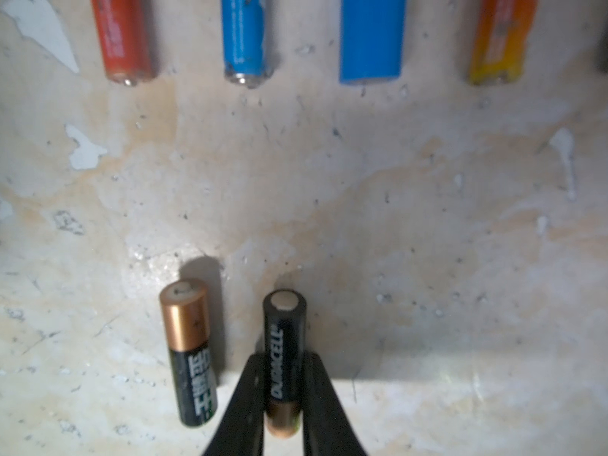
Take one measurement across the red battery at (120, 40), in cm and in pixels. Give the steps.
Actual size ≈ 1.0 cm
Opposite edges: (100, 44), (147, 36)
Size in the image = sqrt((147 - 100)^2 + (44 - 36)^2) = 48 px
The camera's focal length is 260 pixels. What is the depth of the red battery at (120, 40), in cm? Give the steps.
Distance = focal length * actual size / size in the image = 260 * 1.0 / 48 = 5.4 cm
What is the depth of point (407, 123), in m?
0.069
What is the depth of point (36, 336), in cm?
9.6
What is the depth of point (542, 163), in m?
0.071
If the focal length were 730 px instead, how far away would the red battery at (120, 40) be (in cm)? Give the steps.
Distance = focal length * actual size / size in the image = 730 * 1.0 / 48 = 15.2 cm
